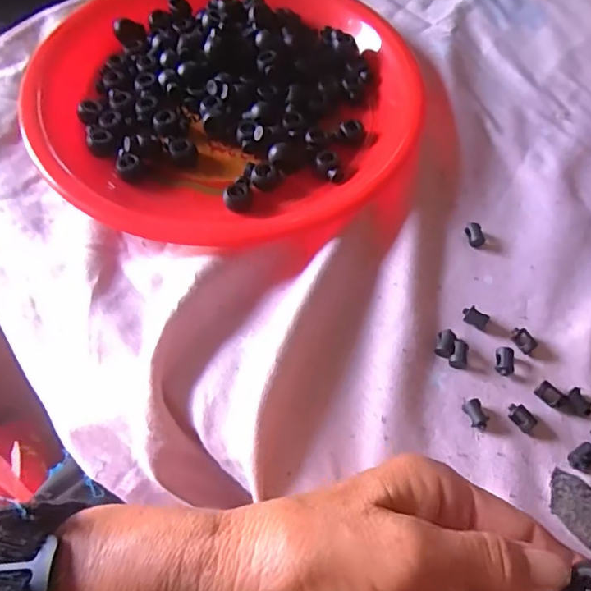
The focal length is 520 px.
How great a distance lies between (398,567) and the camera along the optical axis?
15.8 centimetres

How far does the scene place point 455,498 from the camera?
0.633 feet

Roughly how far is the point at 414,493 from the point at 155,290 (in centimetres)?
18.1

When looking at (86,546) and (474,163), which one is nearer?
(86,546)

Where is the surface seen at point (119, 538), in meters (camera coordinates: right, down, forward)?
(-0.060, 0.084, 0.181)

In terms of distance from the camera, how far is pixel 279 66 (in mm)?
361

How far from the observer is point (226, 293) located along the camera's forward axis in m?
0.295

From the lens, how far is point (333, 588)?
0.160m

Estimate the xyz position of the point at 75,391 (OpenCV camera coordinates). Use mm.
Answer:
(-125, 54, 302)

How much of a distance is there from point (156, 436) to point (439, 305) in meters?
0.169

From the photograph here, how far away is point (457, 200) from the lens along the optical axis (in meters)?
0.336

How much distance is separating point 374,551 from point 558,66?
0.396 meters

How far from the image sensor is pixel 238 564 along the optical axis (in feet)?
0.554

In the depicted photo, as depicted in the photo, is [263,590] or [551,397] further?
[551,397]

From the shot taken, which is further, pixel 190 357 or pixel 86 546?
pixel 190 357

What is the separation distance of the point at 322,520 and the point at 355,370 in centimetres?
11.6

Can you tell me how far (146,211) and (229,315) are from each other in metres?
0.078

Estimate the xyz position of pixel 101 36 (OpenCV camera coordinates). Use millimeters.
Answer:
(-138, -184, 379)

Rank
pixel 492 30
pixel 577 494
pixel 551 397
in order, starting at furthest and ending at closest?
pixel 492 30 → pixel 551 397 → pixel 577 494

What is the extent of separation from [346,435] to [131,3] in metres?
0.340

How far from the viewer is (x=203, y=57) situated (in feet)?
1.192

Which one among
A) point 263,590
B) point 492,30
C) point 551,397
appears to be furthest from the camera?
point 492,30

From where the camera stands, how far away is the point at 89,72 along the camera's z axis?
1.217 ft
